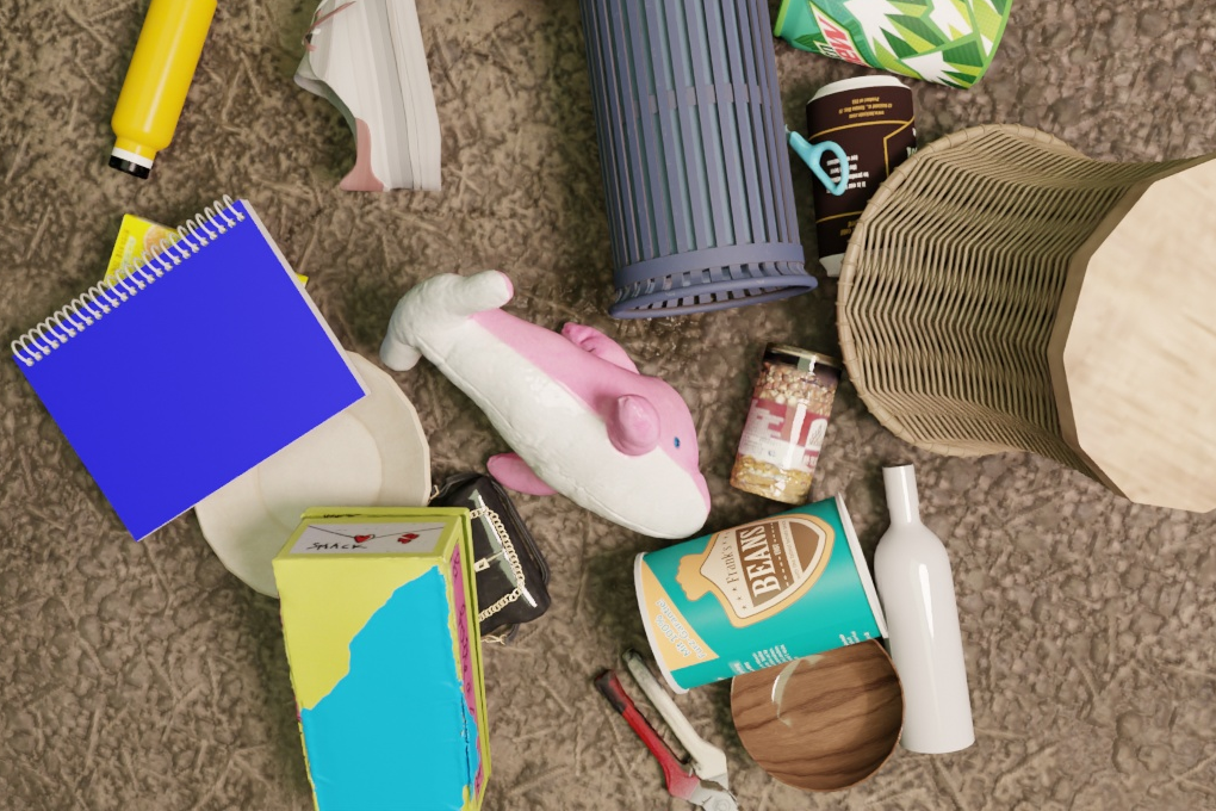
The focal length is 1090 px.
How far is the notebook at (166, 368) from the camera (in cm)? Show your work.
Edge pixels: (71, 445), (304, 288)
Real size ≈ 20.2 cm
Size in the image = √((304 - 71)² + (445 - 288)²) = 281 px
Depth = focal length · real size / size in the image = 1090 · 20.2 / 281 = 78.4 cm
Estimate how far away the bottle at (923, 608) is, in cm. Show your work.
Edge pixels: (896, 465), (943, 753)
Real size ≈ 20.5 cm
Size in the image = √((943 - 896)² + (753 - 465)²) = 292 px
Depth = focal length · real size / size in the image = 1090 · 20.5 / 292 = 76.5 cm
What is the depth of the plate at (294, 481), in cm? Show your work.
Edge pixels: (411, 402), (236, 576)
Real size ≈ 18.2 cm
Size in the image = √((411 - 236)² + (576 - 402)²) = 247 px
Depth = focal length · real size / size in the image = 1090 · 18.2 / 247 = 80.3 cm
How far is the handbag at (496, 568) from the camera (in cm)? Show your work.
Edge pixels: (452, 475), (515, 635)
Real size ≈ 12.5 cm
Size in the image = √((515 - 452)² + (635 - 475)²) = 172 px
Depth = focal length · real size / size in the image = 1090 · 12.5 / 172 = 79.2 cm
